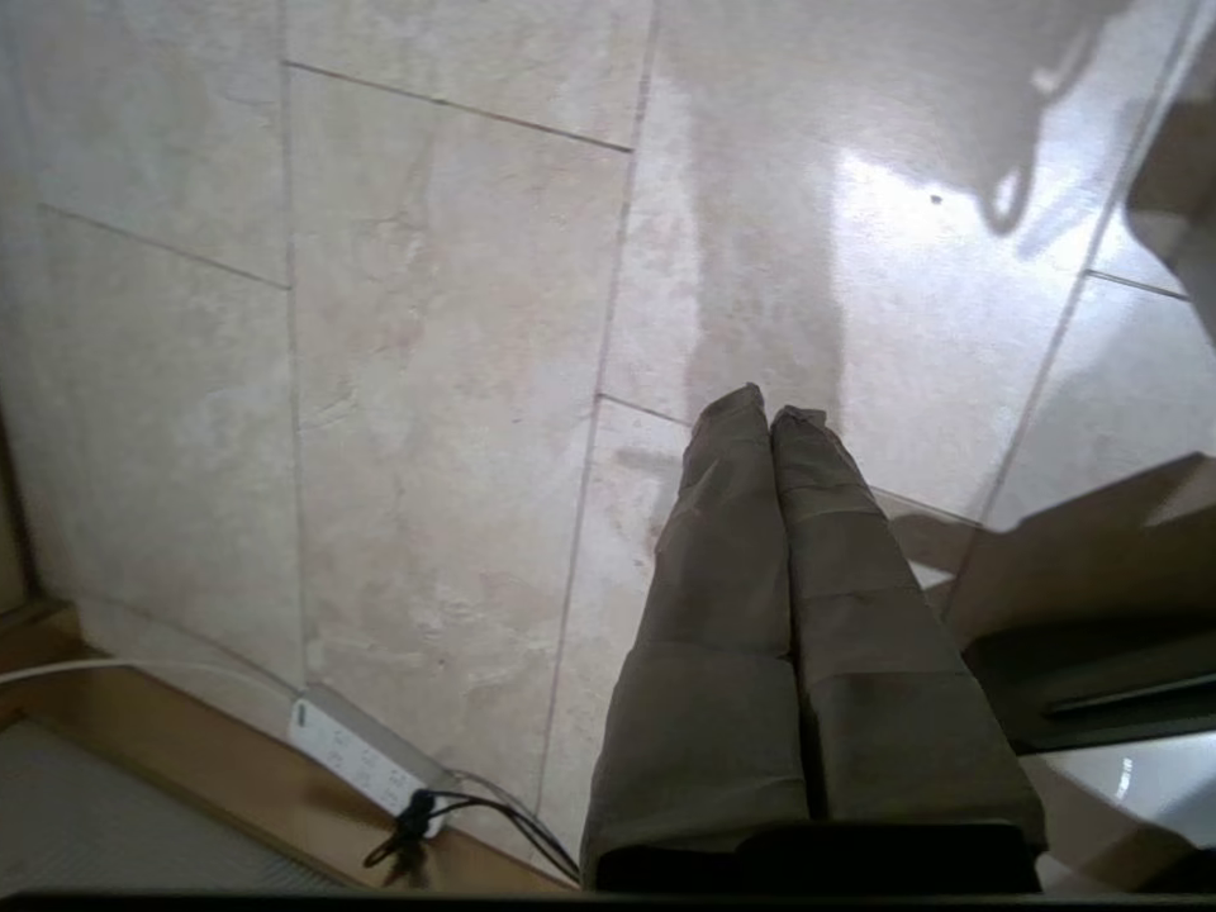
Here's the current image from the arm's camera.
- Check the length of the white power strip. (in centimetres) Answer in JSON.
- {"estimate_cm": 19.4}
- At what distance from the camera does the white power strip appear, in centimetres? Answer in JSON.
- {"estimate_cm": 102.0}
